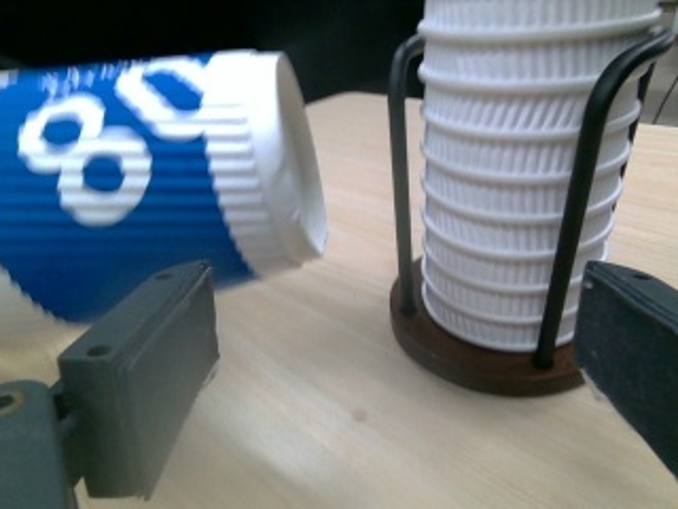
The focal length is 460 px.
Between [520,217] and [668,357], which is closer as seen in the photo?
[668,357]

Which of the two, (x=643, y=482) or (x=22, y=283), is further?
(x=643, y=482)

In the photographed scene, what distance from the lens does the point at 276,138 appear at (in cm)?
10.3

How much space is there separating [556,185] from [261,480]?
0.146 meters

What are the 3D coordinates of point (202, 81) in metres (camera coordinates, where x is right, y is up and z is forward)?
(-0.031, 0.040, 0.106)

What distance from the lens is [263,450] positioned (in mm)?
177

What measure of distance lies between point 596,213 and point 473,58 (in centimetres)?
7.0

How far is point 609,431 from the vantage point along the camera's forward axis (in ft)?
0.544

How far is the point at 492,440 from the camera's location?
169 millimetres

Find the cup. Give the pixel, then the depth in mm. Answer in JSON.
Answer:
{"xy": [121, 179], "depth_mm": 102}

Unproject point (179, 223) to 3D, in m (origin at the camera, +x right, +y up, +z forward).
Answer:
(-0.036, 0.007, 0.105)

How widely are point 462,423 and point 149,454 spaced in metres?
0.136

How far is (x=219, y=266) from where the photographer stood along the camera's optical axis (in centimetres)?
11.0

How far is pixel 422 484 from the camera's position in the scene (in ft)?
0.518

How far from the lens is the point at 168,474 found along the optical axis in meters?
0.173

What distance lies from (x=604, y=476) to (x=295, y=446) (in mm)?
110

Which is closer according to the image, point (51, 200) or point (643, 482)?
point (51, 200)

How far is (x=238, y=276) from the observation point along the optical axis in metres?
0.120
